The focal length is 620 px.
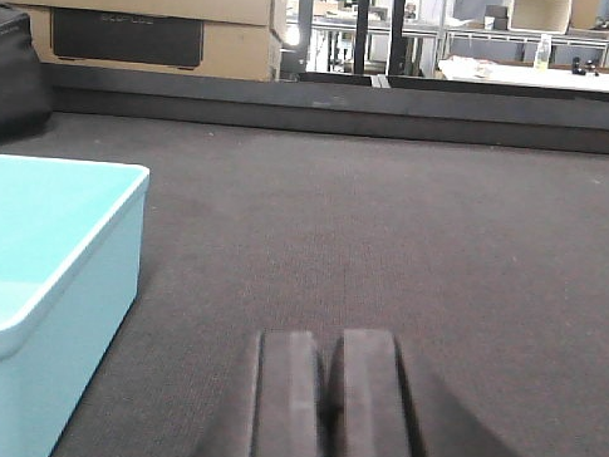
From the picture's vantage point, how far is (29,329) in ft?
0.86

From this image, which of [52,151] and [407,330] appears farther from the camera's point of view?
[52,151]

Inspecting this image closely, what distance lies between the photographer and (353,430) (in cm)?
8.7

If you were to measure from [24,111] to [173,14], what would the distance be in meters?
0.28

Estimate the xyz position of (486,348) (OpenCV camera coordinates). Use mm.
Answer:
(129, 85, 441)

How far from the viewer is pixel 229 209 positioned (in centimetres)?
66.4

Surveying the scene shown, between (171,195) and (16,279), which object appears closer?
(16,279)

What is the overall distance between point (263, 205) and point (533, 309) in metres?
0.31

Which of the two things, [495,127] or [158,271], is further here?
[495,127]

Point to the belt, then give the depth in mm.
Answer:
[487, 250], 600 mm

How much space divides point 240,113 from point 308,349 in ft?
3.08

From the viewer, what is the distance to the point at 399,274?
0.54 metres

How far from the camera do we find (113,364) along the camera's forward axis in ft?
1.31

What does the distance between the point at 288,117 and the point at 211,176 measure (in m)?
0.29

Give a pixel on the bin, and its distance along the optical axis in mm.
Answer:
(10, 301), 450 mm

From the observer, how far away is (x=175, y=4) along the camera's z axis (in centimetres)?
97.4

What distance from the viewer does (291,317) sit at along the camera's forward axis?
46.4 centimetres

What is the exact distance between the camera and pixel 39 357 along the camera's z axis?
0.28 metres

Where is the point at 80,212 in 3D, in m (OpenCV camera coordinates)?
(-0.164, -0.012, 0.464)
